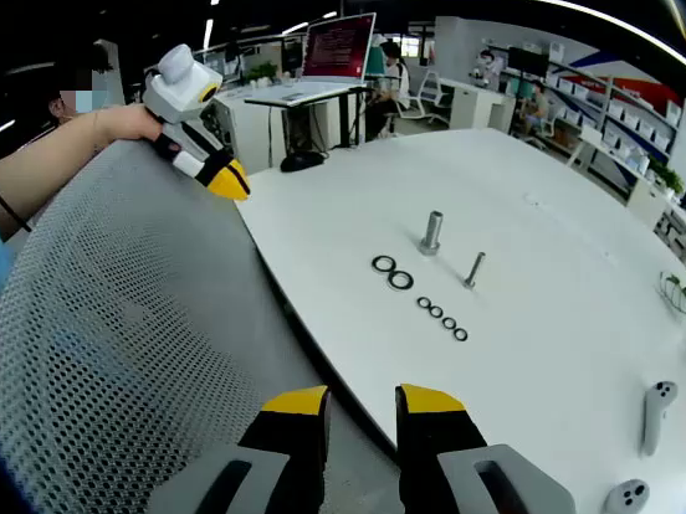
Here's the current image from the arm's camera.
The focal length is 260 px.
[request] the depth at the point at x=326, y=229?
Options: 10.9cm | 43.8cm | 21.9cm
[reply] 43.8cm
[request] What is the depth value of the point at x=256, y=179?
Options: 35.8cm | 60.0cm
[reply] 60.0cm
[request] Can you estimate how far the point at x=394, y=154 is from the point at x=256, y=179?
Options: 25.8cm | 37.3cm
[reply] 37.3cm
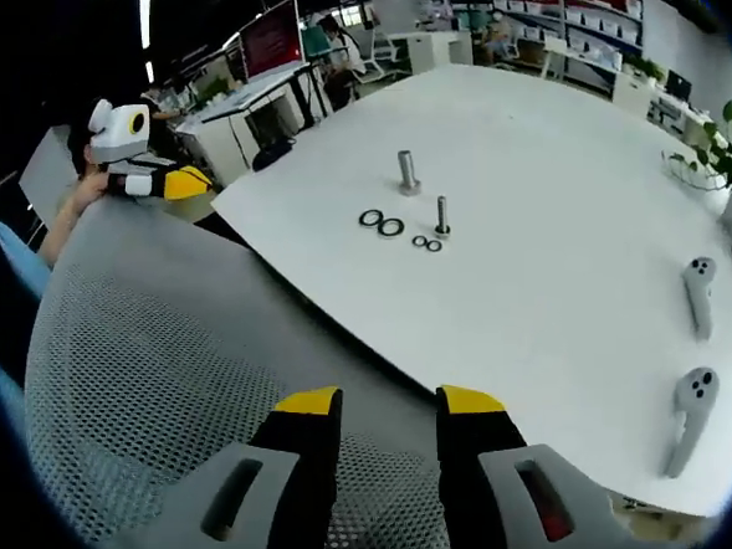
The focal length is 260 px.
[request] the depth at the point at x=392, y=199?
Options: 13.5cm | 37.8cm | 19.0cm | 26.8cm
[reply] 37.8cm
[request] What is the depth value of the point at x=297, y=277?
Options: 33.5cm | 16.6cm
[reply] 33.5cm
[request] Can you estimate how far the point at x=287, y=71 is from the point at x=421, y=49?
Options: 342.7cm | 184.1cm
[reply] 342.7cm
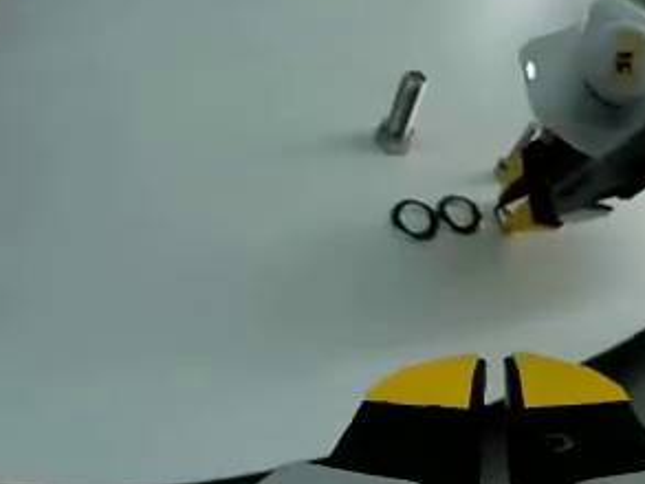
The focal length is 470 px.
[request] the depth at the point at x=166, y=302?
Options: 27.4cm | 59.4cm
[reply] 27.4cm
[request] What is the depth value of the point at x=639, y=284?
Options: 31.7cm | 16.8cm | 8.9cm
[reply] 31.7cm
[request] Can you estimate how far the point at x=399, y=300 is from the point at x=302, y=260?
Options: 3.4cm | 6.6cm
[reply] 6.6cm
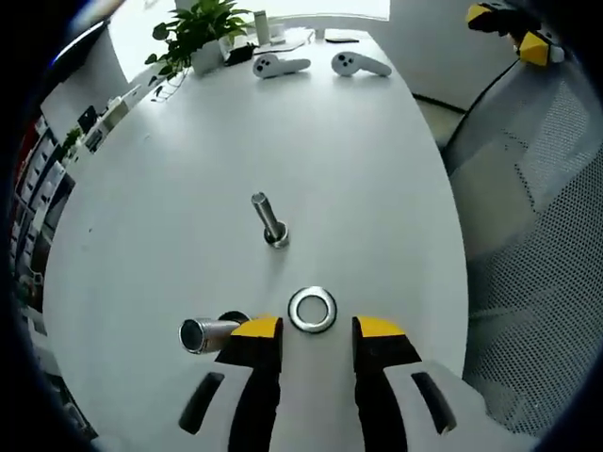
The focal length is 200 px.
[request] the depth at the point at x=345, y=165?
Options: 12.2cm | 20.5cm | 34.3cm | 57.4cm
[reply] 20.5cm
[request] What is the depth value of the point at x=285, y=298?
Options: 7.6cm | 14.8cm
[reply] 14.8cm
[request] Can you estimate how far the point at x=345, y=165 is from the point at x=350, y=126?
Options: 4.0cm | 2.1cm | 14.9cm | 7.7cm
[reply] 7.7cm
